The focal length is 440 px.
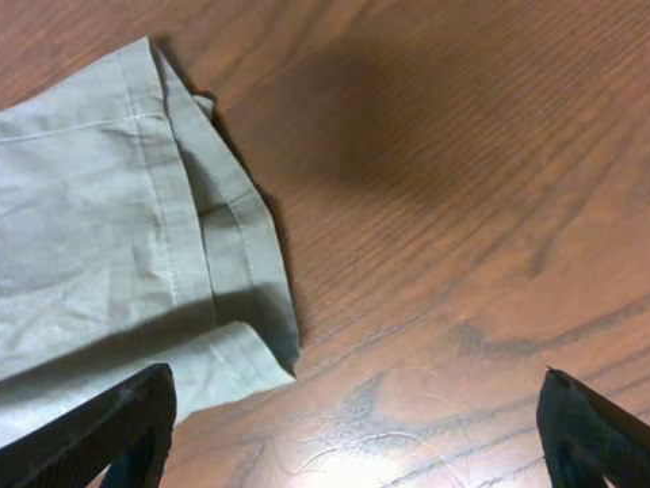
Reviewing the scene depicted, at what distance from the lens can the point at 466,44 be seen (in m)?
0.248

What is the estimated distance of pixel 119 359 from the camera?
0.268 m

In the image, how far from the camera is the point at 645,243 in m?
0.221

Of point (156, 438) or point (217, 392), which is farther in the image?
point (217, 392)

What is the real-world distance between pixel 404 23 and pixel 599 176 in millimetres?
142

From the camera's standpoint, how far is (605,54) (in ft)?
0.764

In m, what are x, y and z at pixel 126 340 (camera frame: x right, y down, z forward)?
(-0.117, 0.057, 0.269)

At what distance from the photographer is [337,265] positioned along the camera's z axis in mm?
251

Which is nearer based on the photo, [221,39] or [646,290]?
[646,290]

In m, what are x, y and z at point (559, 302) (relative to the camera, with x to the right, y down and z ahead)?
(0.126, 0.032, 0.227)

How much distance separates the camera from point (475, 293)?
0.772ft

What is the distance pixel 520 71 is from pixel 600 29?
0.165 ft

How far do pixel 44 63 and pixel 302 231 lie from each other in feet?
0.680

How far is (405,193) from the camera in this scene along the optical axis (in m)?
0.247

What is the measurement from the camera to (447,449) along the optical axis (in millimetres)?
231

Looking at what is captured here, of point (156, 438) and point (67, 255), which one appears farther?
point (67, 255)

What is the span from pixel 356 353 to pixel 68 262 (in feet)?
0.609
